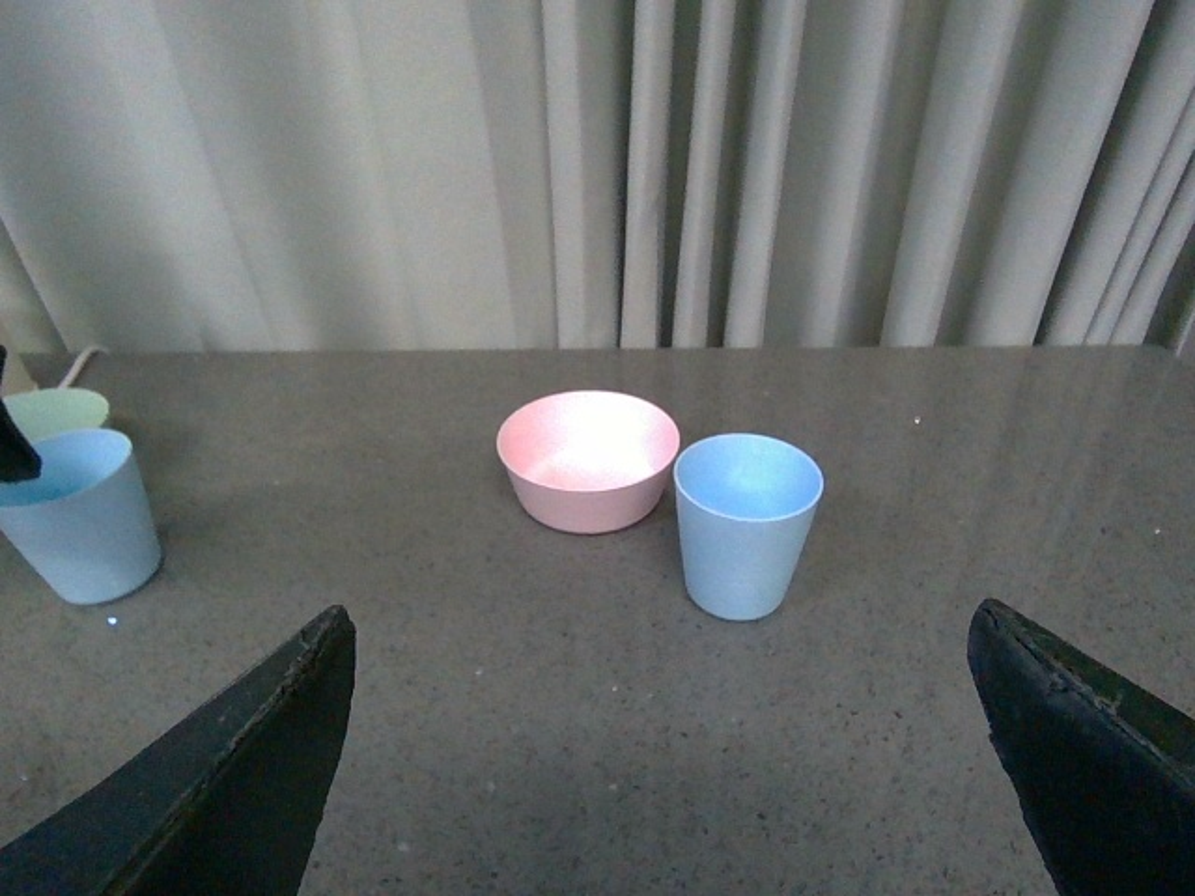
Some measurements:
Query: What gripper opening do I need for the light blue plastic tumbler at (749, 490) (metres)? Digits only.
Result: 0.066
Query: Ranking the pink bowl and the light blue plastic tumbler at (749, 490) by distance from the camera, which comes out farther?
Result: pink bowl
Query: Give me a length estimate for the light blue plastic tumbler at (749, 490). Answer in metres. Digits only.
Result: 0.104
